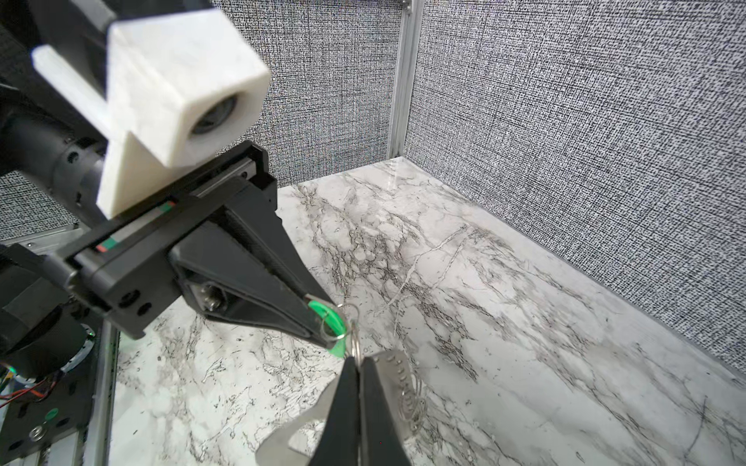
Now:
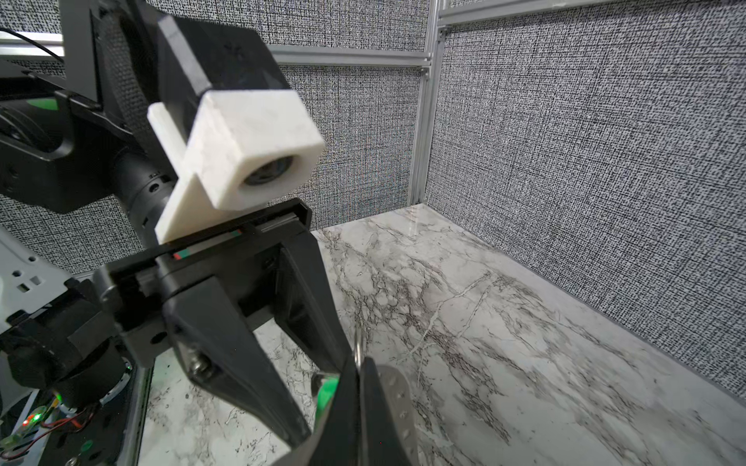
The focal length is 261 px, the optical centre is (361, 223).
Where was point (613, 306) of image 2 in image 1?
[577, 255]
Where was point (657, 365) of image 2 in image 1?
[609, 306]
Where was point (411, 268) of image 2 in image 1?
[389, 223]
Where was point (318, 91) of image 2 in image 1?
[285, 22]
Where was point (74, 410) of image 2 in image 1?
[32, 380]
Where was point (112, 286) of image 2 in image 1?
moved
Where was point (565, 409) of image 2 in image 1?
[527, 348]
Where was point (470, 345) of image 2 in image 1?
[444, 295]
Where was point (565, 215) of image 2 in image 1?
[542, 167]
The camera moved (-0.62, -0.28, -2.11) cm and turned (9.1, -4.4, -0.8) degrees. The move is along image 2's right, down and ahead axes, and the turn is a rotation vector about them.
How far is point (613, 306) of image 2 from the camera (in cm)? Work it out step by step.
Same point in image 1: (577, 255)
Lens distortion: small
Without the rotation = (577, 255) rotated by (-9.1, 4.4, 0.8) degrees = (621, 306)
Shift in x = 621 - 613 = 8 px, too small to triangulate
Depth by eye ≈ 48.8 cm
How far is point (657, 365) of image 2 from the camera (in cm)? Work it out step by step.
Same point in image 1: (609, 306)
Lens distortion: small, but non-square pixels can throw off triangulation
Depth by eye ≈ 39.3 cm
